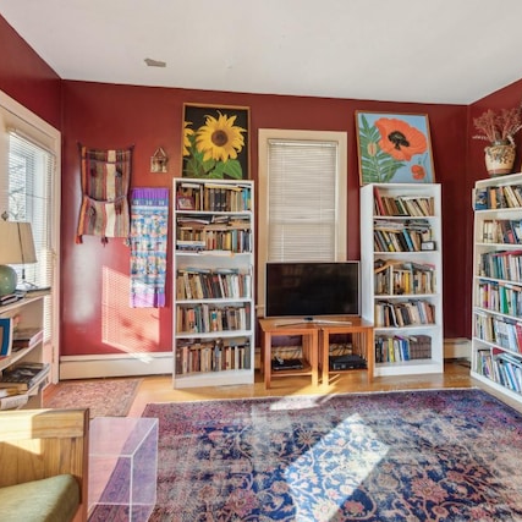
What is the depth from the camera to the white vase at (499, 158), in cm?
351.0
